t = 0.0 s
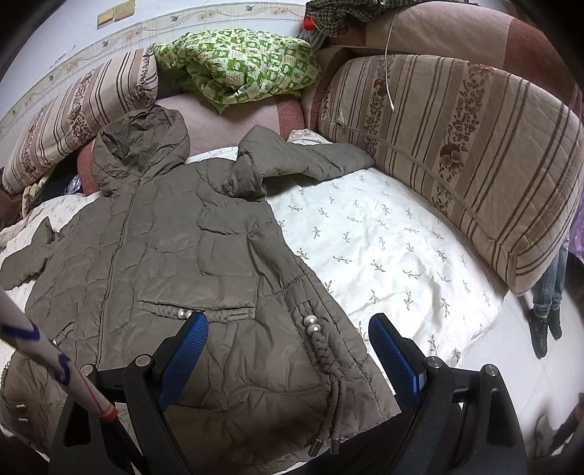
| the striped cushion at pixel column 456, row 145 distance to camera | 28.4 cm |
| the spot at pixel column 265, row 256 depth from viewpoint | 25.0 cm |
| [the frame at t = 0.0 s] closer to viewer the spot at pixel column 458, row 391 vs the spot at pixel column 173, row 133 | the spot at pixel column 458, row 391 |
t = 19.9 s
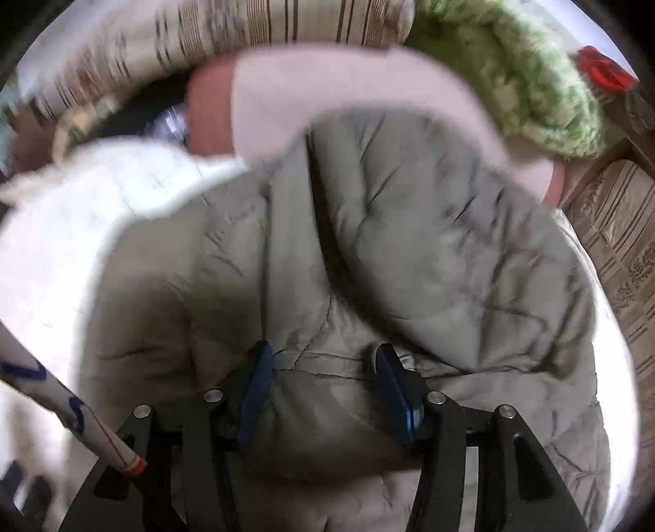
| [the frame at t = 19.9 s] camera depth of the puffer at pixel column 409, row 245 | 10.9 cm |
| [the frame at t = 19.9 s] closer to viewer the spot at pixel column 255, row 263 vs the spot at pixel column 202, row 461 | the spot at pixel column 202, row 461 |
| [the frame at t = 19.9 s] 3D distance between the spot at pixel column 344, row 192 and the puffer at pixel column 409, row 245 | 4.0 cm |
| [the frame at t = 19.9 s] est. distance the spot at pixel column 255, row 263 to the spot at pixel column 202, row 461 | 10.0 cm |
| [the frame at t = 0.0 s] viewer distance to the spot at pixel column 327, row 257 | 30.5 cm |
